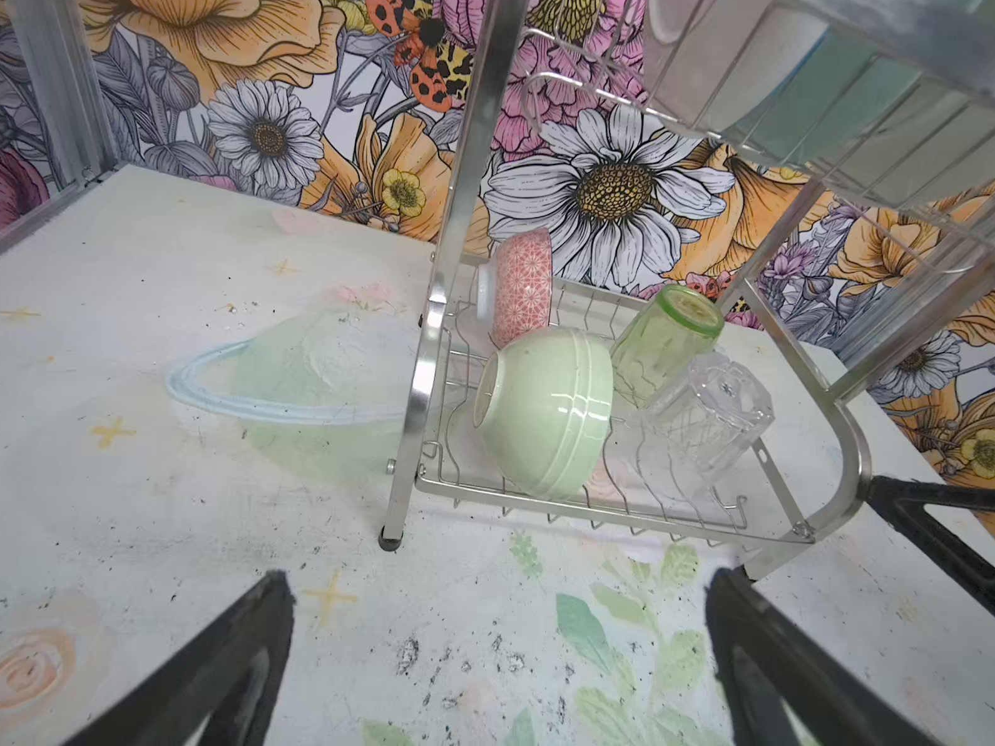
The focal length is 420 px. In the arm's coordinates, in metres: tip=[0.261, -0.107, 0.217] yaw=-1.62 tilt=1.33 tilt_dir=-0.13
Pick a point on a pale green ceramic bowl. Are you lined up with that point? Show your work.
Pale green ceramic bowl: at (544, 398)
Going straight down, the gripper lands: below the picture
Error right in the picture ≈ 0.051 m
Error up in the picture ≈ 0.134 m
Picture right, in the arm's axes = (cos(yaw), sin(yaw)) = (cos(-1.62), sin(-1.62)) = (-0.049, -0.999)
Picture up, in the arm's axes = (-sin(yaw), cos(yaw)) = (0.999, -0.049)
Move = error right × picture right + error up × picture up = 0.051 × (-0.049, -0.999) + 0.134 × (0.999, -0.049) = (0.131, -0.058) m
Goal = tip + move = (0.261, -0.107) + (0.131, -0.058) = (0.392, -0.165) m
Length of the move = √(0.131² + (-0.058)²) = 0.143 m
Lined up (within 0.02 m)? 0.143 ≥ 0.02, so no
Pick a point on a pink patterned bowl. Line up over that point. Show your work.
Pink patterned bowl: at (523, 254)
Going straight down, the gripper lands: below the picture
Error right in the picture ≈ 0.042 m
Error up in the picture ≈ 0.266 m
Picture right, in the arm's axes = (cos(yaw), sin(yaw)) = (cos(-1.62), sin(-1.62)) = (-0.049, -0.999)
Picture up, in the arm's axes = (-sin(yaw), cos(yaw)) = (0.999, -0.049)
Move = error right × picture right + error up × picture up = 0.042 × (-0.049, -0.999) + 0.266 × (0.999, -0.049) = (0.264, -0.055) m
Goal = tip + move = (0.261, -0.107) + (0.264, -0.055) = (0.525, -0.162) m
Length of the move = √(0.264² + (-0.055)²) = 0.270 m
Lined up before the move (within 0.02 m)? 0.270 ≥ 0.02, so no
